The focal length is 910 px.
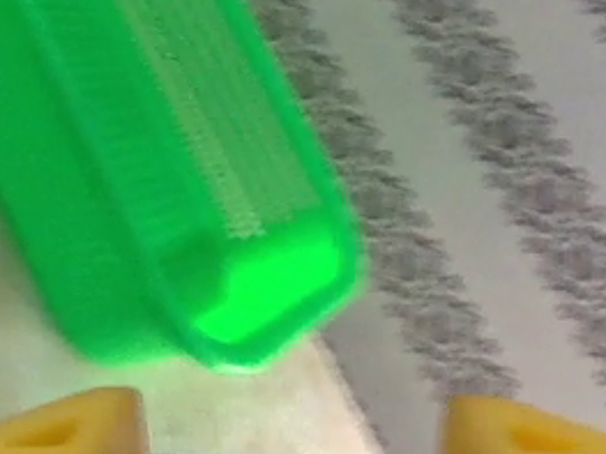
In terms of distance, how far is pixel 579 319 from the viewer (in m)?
0.744

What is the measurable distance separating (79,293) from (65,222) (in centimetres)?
3.9

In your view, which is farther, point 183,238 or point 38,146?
point 183,238

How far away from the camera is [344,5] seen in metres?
0.755

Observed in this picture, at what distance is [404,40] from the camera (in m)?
0.743

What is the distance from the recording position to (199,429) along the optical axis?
57.6 centimetres

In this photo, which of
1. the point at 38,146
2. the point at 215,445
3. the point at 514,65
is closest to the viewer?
the point at 38,146

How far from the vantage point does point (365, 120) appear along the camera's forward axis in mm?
772

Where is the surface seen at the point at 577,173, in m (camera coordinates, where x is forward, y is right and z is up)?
(0.718, 0.215, 0.042)

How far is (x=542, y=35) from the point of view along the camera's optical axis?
2.303 feet

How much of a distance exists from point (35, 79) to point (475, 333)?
46.1cm

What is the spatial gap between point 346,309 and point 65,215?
390mm

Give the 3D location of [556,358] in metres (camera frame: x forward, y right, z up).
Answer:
(0.757, 0.205, -0.104)

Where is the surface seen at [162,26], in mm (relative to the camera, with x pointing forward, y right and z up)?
(675, -107, 152)

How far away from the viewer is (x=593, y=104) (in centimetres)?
70.1

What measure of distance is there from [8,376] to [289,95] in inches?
11.70

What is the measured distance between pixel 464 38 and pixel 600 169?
148mm

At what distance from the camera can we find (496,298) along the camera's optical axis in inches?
30.10

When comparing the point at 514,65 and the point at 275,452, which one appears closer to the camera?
the point at 275,452

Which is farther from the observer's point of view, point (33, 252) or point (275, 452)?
point (275, 452)

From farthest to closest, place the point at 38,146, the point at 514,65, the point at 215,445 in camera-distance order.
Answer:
the point at 514,65, the point at 215,445, the point at 38,146

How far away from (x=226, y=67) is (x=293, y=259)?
149 millimetres

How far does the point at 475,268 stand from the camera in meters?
0.766
